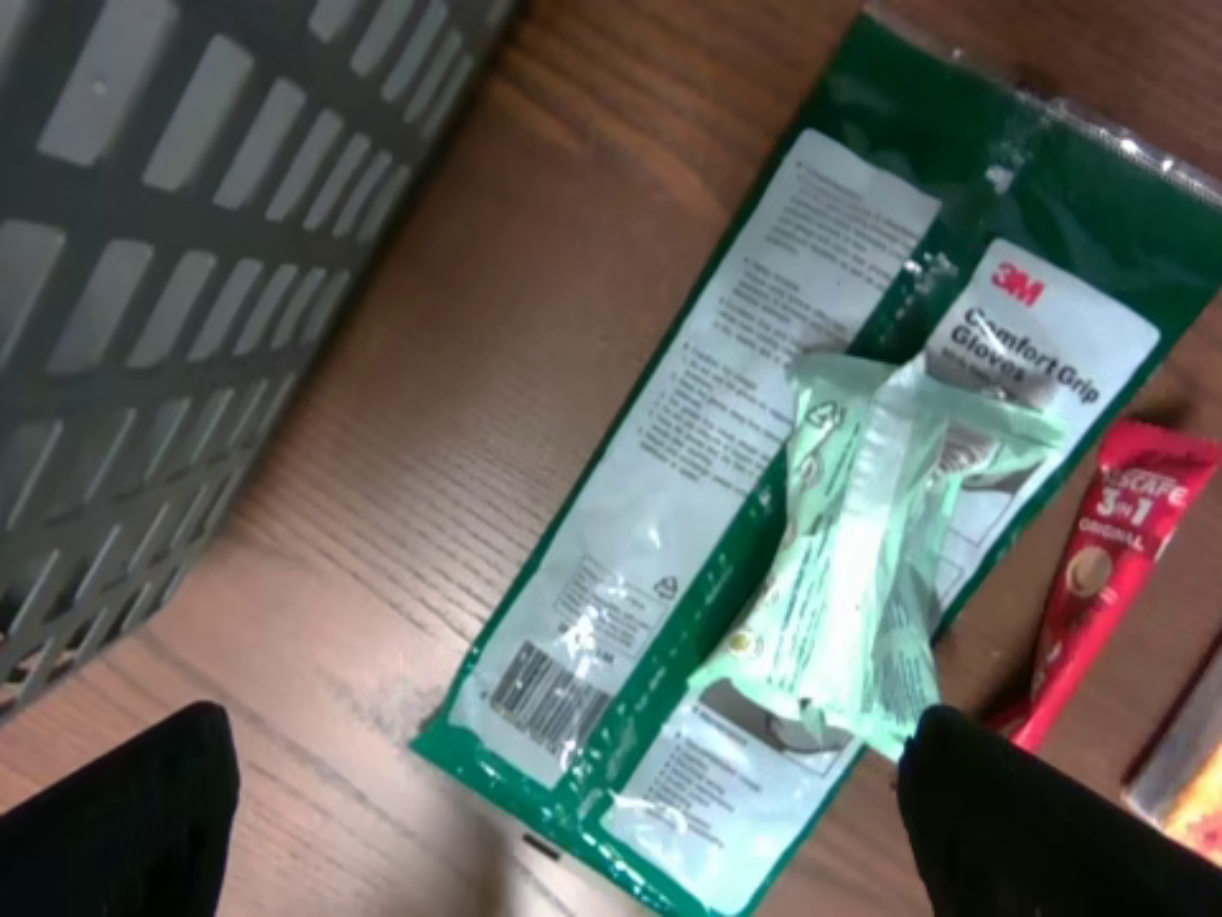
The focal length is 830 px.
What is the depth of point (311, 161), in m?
0.180
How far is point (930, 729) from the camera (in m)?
0.089
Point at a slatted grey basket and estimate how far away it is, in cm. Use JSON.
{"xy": [72, 187], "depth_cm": 11.4}
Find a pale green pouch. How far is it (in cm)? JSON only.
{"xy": [823, 653], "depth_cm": 24.4}
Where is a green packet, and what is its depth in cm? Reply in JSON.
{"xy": [971, 230], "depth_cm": 26.0}
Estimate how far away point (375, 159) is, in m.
0.215
